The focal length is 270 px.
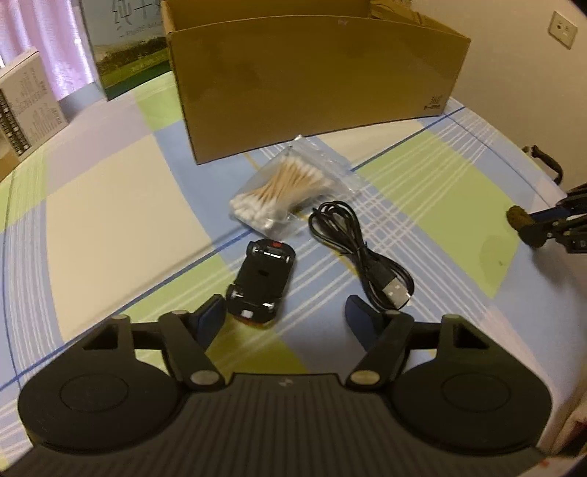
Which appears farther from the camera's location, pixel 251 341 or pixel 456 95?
pixel 456 95

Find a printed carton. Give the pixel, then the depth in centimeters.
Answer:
(125, 47), 27.0 centimeters

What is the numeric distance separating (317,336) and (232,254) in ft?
0.271

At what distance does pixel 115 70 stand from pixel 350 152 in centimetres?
34.8

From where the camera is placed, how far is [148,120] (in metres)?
0.280

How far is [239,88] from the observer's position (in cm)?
19.0

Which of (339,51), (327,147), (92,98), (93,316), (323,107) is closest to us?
(93,316)

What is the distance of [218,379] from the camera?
2.36 inches

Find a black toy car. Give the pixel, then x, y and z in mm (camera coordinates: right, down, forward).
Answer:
(260, 280), at (-15, 28, 163)

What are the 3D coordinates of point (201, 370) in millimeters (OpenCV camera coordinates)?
(-22, 36, 63)

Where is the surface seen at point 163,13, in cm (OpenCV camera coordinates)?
(-11.7, -21.1, 17.7)

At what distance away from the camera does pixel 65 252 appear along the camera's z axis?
183 mm

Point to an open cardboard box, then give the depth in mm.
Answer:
(311, 84), 213 mm

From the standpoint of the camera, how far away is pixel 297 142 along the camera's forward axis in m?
0.236

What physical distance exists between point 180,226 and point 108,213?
76mm

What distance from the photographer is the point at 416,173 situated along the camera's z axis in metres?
0.253

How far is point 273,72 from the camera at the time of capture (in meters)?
0.189

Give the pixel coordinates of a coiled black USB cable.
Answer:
(362, 252)

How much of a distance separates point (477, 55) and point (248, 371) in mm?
997

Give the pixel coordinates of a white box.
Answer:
[29, 103]

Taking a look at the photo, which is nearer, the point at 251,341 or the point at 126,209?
the point at 251,341

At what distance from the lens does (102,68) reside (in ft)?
0.877
